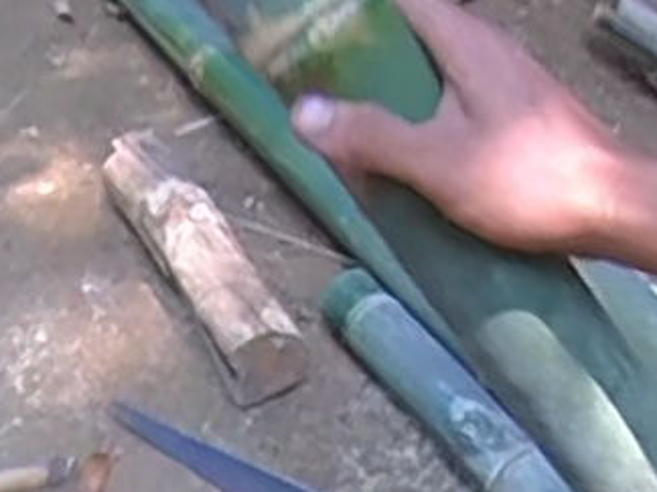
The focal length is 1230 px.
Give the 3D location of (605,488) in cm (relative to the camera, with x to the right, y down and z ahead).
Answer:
(11.8, 10.4, 51.8)

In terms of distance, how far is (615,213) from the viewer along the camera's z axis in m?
0.442

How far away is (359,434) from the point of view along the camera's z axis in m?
1.107

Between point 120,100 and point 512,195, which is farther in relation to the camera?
point 120,100

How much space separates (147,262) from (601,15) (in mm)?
752

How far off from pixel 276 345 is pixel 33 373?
25.5 cm

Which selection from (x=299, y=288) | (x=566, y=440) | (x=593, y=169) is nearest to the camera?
(x=593, y=169)

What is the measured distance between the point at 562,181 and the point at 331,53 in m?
0.098

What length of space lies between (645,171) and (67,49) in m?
1.417

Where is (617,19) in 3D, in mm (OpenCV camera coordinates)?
(391, -308, 1638)

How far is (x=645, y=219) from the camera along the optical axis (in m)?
0.440

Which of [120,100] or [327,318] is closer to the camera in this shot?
[327,318]

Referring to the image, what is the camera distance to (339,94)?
464 millimetres

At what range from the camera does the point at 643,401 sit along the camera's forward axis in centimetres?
51.6

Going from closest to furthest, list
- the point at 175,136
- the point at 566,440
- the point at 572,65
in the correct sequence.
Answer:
1. the point at 566,440
2. the point at 175,136
3. the point at 572,65

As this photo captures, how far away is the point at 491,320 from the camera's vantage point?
493 mm

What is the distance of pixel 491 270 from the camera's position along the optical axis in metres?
0.482

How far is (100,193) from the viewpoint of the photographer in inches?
56.86

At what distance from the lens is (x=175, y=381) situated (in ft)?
3.850

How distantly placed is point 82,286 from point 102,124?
33.3 cm

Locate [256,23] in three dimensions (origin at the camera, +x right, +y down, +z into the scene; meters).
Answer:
(-0.027, -0.083, 0.458)

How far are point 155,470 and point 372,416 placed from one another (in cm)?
19.9

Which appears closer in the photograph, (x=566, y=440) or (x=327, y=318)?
(x=566, y=440)
